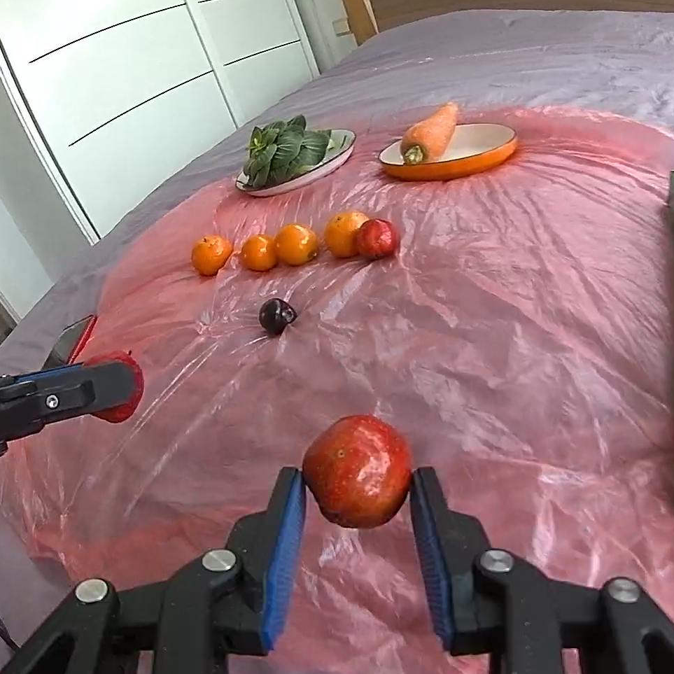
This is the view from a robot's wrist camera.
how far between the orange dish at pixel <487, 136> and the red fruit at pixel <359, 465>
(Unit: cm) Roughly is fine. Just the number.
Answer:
50
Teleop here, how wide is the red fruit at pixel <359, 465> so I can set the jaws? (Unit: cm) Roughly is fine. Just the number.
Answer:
3
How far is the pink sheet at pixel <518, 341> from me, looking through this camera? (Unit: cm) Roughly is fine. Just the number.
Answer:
23
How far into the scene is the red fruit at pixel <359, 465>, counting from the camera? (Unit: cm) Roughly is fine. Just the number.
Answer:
11
